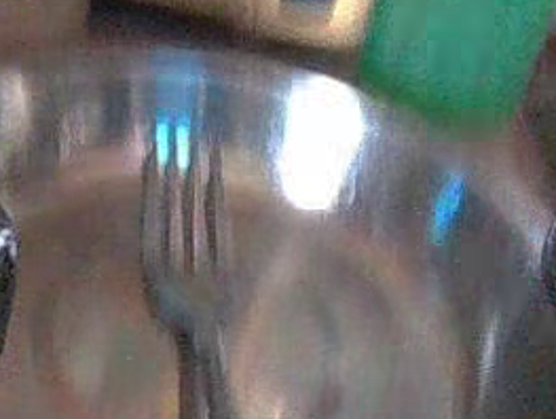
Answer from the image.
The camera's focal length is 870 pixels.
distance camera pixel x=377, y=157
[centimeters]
24 centimetres

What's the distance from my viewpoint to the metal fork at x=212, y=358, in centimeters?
19 centimetres

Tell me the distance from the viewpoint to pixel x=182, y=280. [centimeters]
20 centimetres

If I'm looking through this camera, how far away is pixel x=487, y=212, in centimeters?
21 centimetres

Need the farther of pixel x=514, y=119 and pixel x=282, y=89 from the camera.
pixel x=514, y=119

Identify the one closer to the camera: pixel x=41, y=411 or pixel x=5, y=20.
pixel x=41, y=411

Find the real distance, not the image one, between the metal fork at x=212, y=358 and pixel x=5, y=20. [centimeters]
12 centimetres

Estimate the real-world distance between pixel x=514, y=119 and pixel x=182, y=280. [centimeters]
16 centimetres

